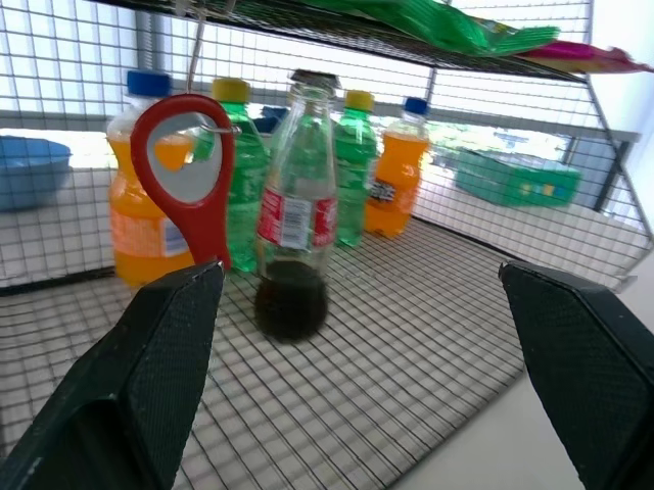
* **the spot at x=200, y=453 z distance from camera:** 0.191 m
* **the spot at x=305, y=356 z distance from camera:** 0.269 m
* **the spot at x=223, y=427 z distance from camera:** 0.207 m
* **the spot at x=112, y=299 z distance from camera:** 0.291 m
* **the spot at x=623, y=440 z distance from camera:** 0.061 m
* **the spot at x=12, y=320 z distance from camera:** 0.255 m
